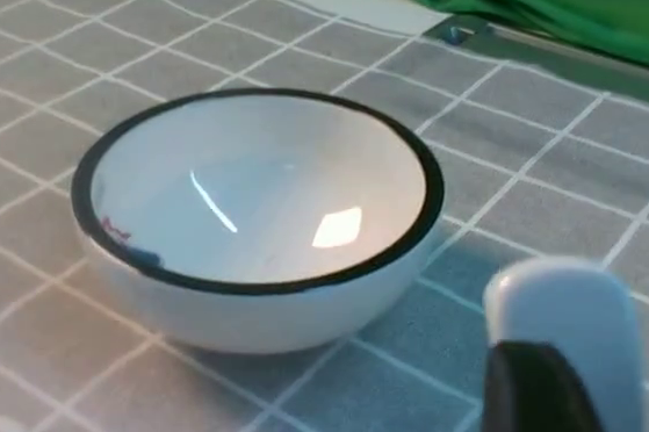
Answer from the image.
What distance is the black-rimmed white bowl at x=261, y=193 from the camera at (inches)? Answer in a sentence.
The distance from the camera to the black-rimmed white bowl at x=261, y=193 is 14.1 inches.

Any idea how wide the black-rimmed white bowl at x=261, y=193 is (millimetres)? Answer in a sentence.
From the image, the width of the black-rimmed white bowl at x=261, y=193 is estimated at 103 millimetres.

